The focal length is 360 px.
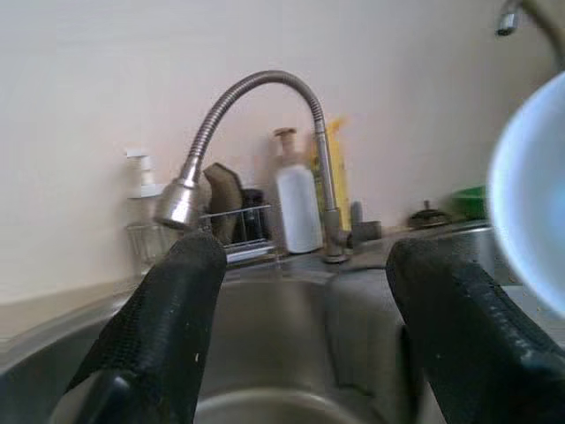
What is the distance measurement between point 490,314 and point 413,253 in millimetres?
30

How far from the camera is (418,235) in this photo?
0.58 meters

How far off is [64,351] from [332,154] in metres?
0.43

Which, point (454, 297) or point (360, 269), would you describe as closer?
point (454, 297)

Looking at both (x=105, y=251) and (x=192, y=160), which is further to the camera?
(x=105, y=251)

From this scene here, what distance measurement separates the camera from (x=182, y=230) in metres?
0.31

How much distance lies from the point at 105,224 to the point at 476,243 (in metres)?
0.57

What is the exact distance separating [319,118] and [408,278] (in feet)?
1.33

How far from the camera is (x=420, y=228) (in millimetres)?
609

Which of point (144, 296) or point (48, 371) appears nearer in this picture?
point (144, 296)

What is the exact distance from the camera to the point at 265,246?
0.53m

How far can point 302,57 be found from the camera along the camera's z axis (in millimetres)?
579

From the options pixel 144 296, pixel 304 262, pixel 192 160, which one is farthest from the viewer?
pixel 304 262

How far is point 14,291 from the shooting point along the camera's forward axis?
0.52m

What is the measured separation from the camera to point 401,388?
318 millimetres

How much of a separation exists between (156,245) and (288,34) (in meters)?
0.38

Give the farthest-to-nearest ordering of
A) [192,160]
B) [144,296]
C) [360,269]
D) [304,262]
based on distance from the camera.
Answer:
1. [304,262]
2. [360,269]
3. [192,160]
4. [144,296]

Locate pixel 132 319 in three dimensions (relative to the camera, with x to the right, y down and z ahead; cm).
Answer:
(-2.6, 1.8, 6.1)

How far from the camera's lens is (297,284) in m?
0.47

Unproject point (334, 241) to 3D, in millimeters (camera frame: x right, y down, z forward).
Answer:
(67, 40, 498)

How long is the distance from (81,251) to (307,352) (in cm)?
35.5

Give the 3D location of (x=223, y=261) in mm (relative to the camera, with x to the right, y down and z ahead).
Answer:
(-17, 13, 101)

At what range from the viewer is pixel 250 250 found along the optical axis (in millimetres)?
523
